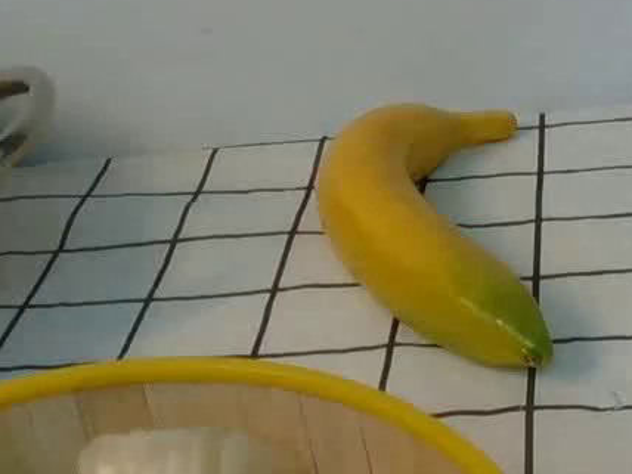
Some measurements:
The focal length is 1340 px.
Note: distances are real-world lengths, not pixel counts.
Measured point to point, the point at column 167, row 28 and the point at column 400, row 421 are thirty centimetres apart.
The camera depth at the point at column 400, row 421 is thirty-two centimetres.
Along the camera's viewing axis, the point at column 325, row 24 is fifty-seven centimetres out.
The camera is separated from the point at column 330, row 132 by fifty-nine centimetres.
